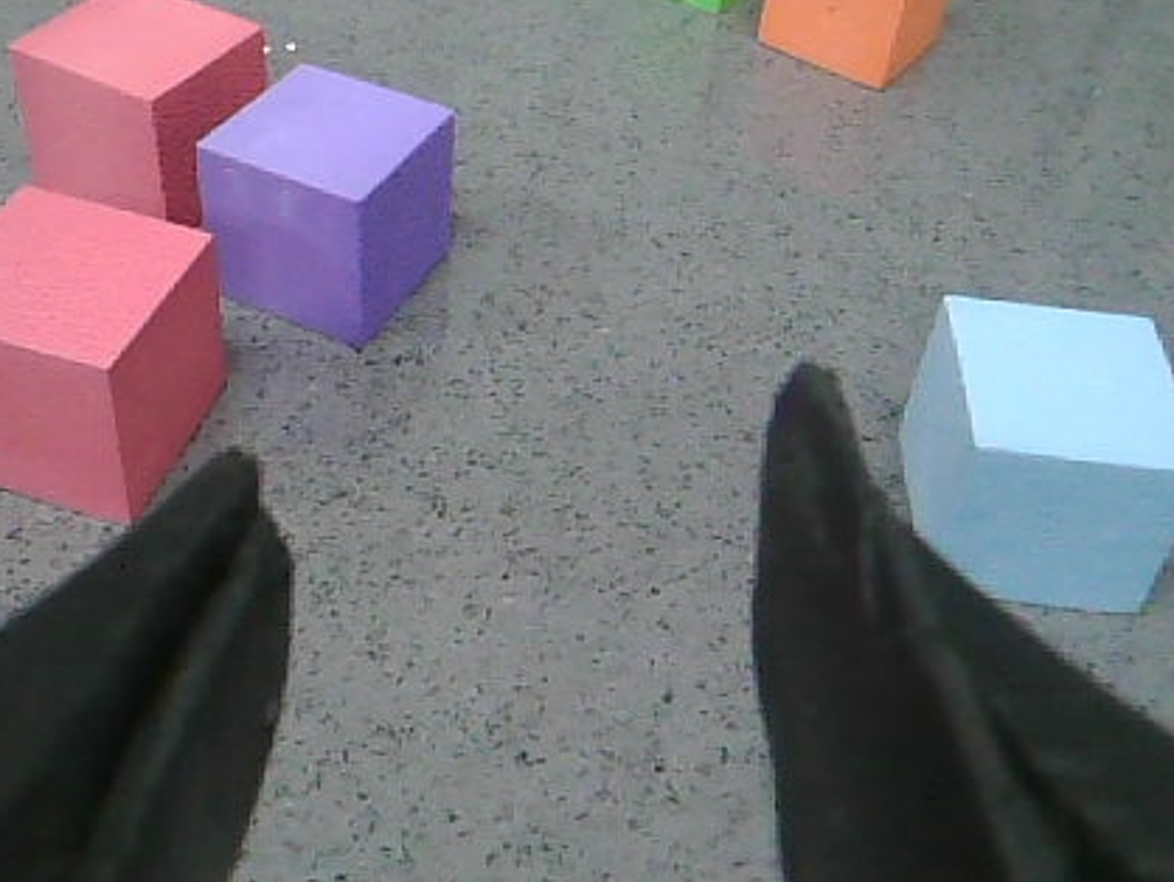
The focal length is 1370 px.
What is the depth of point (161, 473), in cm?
39.7
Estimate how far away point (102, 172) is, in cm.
47.4
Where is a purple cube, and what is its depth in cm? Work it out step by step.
Position in the image: (327, 181)
Edge pixels: (285, 314), (360, 79)
Span in the image = √((360 - 285)² + (314 - 79)²) = 247 px
Actual span ≈ 8.2 cm
Depth = focal length × actual span / span in the image = 1370 × 8.2 / 247 = 45.5 cm
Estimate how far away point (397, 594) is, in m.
0.373
